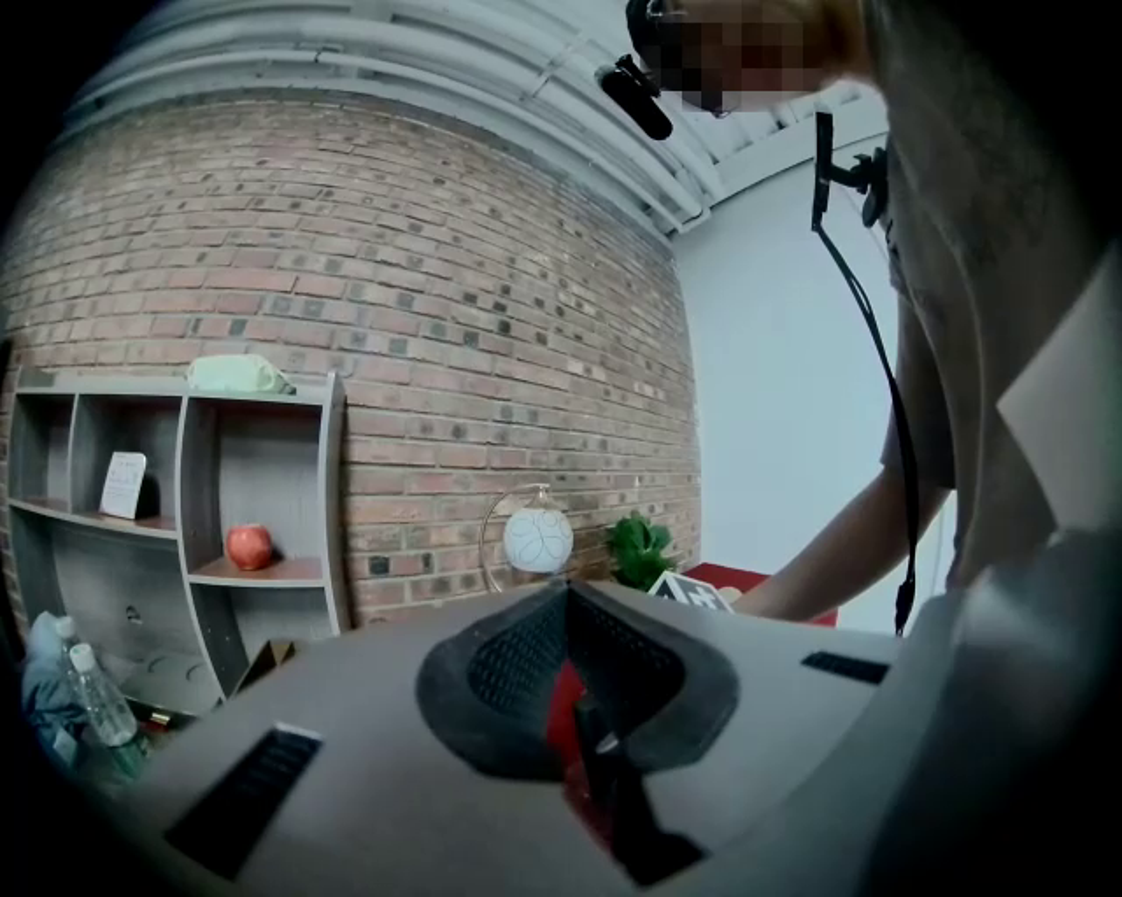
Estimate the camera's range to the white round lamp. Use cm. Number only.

44.0

